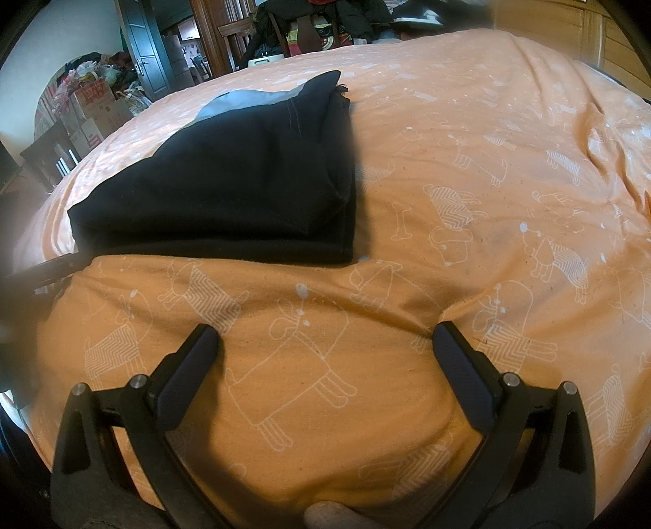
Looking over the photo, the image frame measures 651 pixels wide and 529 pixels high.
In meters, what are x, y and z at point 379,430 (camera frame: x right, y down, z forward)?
(0.020, 0.063, 0.072)

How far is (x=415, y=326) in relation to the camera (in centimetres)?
9.4

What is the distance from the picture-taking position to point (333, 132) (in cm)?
16.7

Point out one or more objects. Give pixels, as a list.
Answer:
- door (142,49)

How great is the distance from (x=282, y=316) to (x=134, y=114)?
2197 millimetres

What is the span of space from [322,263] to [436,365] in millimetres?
70

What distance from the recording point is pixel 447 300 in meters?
0.098

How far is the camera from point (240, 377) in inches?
3.66

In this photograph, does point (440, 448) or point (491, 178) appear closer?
point (440, 448)

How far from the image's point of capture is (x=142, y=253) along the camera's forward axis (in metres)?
0.133

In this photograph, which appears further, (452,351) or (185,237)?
(185,237)

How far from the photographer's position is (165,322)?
4.23 inches

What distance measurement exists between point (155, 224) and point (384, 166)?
0.159m

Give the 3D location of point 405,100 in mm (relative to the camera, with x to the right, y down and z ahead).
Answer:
(99, -188, 242)

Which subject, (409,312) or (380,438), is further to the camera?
(409,312)

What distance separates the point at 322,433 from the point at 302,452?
0.037ft

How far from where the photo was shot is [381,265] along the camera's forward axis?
0.115 meters

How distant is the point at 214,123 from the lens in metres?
0.171
